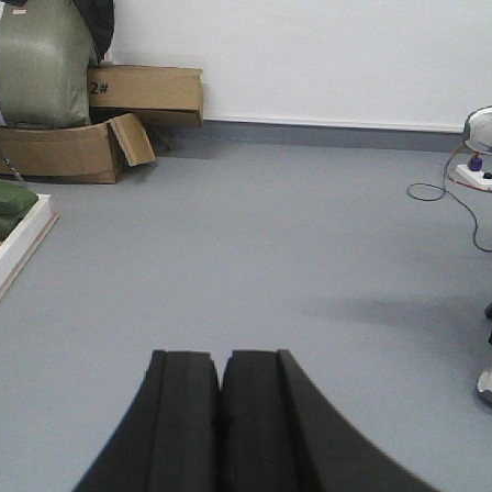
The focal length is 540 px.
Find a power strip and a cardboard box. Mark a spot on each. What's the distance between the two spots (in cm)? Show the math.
Power strip: pixel (473, 178), depth: about 240.1 cm
Cardboard box: pixel (166, 96), depth: about 239.0 cm
Difference across the image: about 139.6 cm
Depth difference = 240.1 - 239.0 = 1.1 cm
Distance = sqrt(difference across the image^2 + depth difference^2) = sqrt(139.6^2 + 1.1^2) = 139.6 cm
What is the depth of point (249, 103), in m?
2.675
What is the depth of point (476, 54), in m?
2.428
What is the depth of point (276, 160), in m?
2.591
